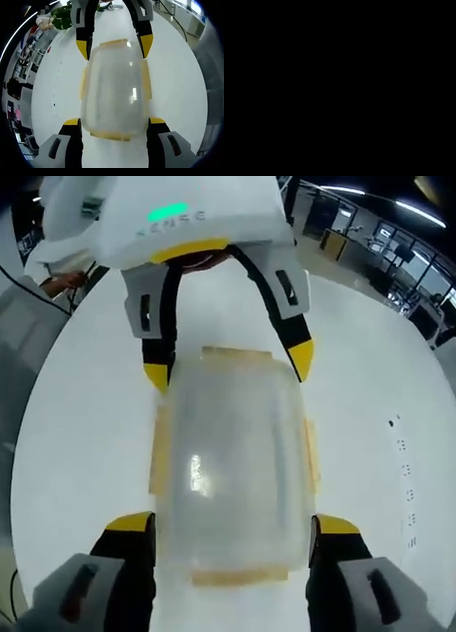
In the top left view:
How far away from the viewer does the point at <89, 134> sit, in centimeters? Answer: 16.3 cm
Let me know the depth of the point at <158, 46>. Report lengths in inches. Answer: 7.4 in
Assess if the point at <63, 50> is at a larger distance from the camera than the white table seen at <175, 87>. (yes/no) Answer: Yes
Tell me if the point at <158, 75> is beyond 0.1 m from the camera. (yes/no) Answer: Yes
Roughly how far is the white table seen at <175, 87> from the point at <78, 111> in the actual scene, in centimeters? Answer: 27.6 cm
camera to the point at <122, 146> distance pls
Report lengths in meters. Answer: 0.133 m
